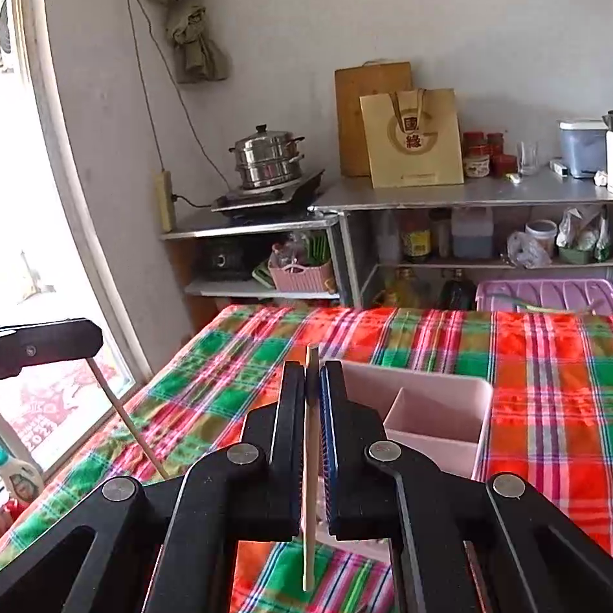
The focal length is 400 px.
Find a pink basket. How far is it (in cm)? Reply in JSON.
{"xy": [294, 279], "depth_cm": 139.2}
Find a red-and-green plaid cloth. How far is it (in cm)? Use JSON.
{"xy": [599, 416], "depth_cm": 33.4}
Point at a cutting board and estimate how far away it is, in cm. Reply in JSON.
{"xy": [355, 83], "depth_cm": 144.0}
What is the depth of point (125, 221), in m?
1.373
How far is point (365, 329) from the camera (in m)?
0.602
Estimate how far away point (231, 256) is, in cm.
159.7
